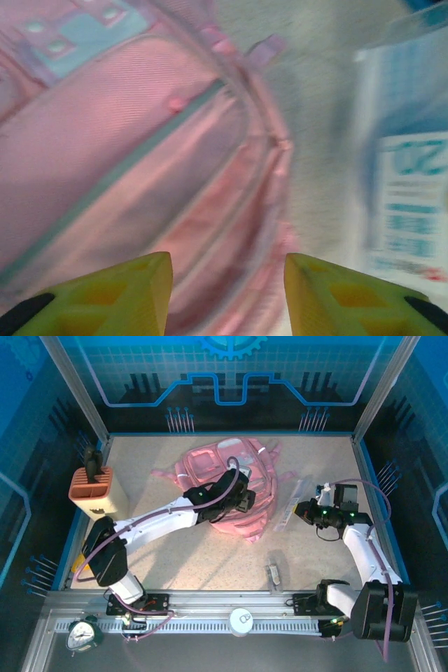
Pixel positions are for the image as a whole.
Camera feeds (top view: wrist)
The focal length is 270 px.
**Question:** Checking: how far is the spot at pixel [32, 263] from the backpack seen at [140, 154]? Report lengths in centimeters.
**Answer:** About 10.0 cm, straight-line.

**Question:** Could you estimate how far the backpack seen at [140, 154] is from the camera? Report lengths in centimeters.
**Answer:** Estimated at 20.5 cm.

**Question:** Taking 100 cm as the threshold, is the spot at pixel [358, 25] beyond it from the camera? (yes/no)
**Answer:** no

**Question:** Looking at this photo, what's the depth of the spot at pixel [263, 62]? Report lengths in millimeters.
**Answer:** Around 366 mm.

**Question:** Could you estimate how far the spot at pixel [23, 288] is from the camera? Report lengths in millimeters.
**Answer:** Estimated at 173 mm.

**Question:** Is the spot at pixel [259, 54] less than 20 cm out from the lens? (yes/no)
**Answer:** no

